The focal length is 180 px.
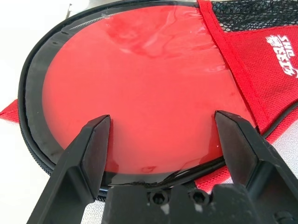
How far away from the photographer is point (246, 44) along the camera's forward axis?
0.502 ft

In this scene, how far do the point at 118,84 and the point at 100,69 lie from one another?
0.022 meters

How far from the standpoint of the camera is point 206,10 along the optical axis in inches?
6.74

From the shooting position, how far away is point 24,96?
0.136 meters

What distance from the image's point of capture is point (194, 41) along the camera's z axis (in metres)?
0.159

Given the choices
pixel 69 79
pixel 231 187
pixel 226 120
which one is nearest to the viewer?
pixel 231 187

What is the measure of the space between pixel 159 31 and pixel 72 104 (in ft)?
0.322

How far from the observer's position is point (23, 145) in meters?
0.134

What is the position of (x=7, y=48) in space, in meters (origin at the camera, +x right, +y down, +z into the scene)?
(-0.137, -0.063, 0.177)

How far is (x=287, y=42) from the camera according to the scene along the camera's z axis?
0.148m

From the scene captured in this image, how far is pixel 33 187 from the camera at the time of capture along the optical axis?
0.121 meters

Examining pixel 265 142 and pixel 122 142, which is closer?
pixel 265 142

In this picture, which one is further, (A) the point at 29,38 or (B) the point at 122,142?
(A) the point at 29,38

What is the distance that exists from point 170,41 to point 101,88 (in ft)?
0.239

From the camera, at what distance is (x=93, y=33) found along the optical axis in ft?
0.551

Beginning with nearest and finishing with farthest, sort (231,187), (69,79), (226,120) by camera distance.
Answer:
(231,187)
(226,120)
(69,79)

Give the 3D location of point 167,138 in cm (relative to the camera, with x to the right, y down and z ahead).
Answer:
(1.3, 1.7, 12.5)

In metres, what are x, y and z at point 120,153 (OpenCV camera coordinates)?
(-0.019, 0.027, 0.122)

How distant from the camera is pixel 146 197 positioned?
61mm

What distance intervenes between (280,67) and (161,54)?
92 millimetres

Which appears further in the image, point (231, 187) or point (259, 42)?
point (259, 42)

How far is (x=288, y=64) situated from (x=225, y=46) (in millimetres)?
48
